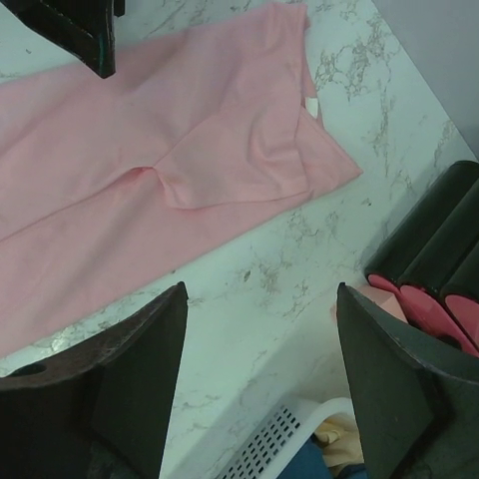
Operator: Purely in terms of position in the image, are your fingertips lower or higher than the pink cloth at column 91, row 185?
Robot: Lower
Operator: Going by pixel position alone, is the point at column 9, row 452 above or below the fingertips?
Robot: Below
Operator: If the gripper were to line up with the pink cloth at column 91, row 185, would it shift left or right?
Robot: left
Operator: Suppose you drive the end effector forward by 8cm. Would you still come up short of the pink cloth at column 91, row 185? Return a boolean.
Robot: True
